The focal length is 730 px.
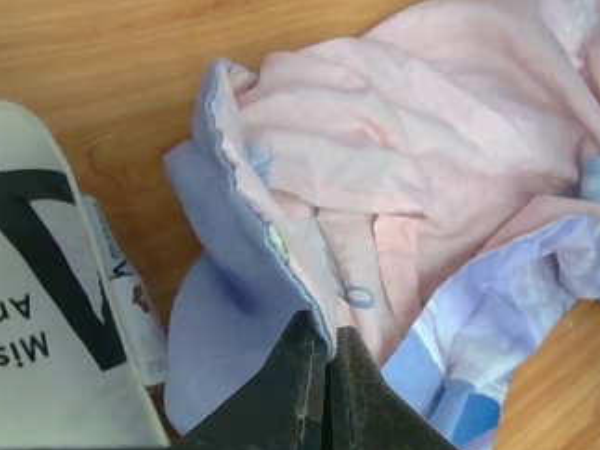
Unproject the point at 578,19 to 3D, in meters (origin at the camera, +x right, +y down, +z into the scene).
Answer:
(0.229, -0.169, 0.589)

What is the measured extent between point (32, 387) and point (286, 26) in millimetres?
294

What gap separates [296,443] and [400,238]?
0.404 metres

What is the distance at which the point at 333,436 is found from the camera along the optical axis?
8.7 cm

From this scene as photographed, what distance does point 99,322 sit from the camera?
30.6cm

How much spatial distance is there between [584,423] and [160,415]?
14.01 inches

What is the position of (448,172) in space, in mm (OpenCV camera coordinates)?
(101, -36, 488)

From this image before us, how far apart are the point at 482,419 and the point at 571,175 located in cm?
21.2

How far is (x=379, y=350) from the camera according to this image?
1.456ft

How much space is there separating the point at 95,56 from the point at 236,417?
35.5cm

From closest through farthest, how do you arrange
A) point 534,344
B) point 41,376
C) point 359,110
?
1. point 41,376
2. point 359,110
3. point 534,344

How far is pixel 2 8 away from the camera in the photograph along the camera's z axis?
38.8 cm

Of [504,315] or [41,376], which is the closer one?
[41,376]

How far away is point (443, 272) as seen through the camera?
1.589ft

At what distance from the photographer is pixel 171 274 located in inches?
15.87

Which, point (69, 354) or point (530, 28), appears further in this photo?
point (530, 28)

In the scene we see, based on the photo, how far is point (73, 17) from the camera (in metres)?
0.407

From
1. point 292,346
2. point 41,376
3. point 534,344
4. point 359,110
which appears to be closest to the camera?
point 292,346

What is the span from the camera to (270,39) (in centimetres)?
46.9

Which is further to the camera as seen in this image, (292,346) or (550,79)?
(550,79)

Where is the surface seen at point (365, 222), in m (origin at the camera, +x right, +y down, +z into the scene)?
(0.042, -0.002, 0.470)

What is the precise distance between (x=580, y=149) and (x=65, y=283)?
0.411m

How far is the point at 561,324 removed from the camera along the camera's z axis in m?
0.548
